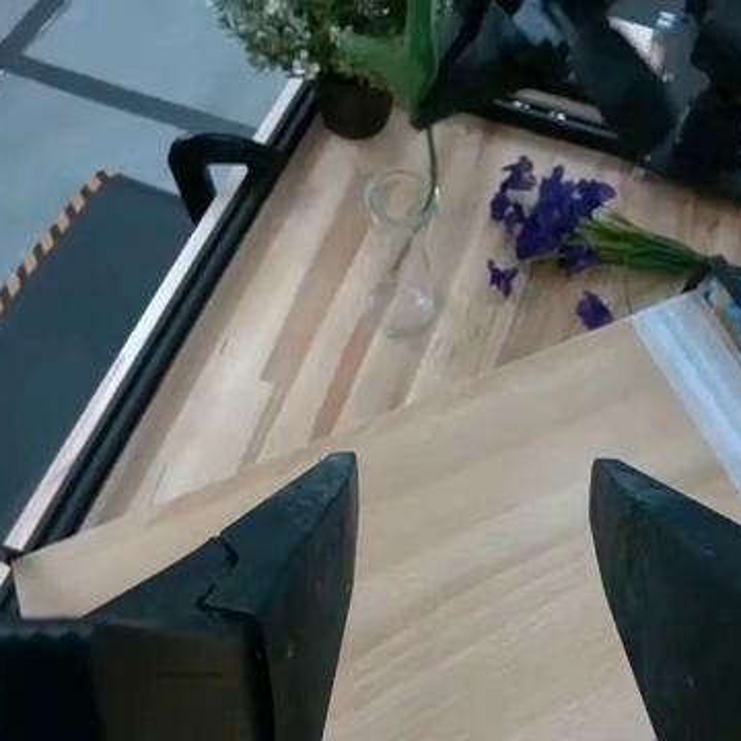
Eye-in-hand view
What left-right shift would put the TCP in line with the green-stemmed flower at 425,124? Answer in m. Answer: left by 0.011 metres
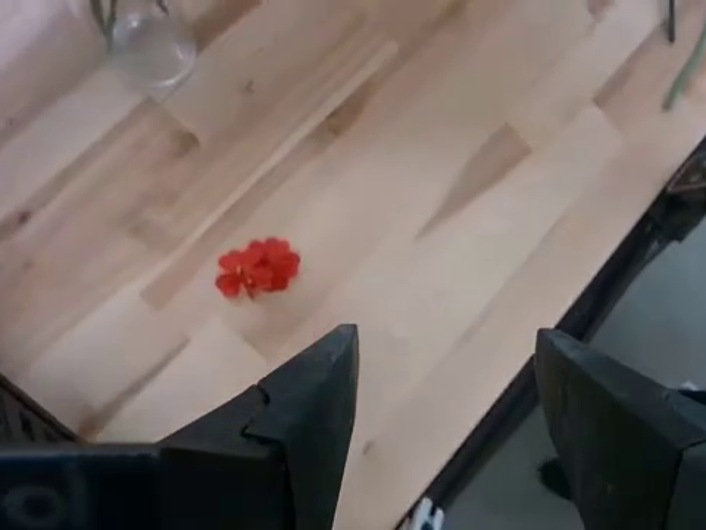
What left-right shift would put the TCP in line with the loose red bloom at 256,268? Answer in m. Answer: left by 0.110 metres
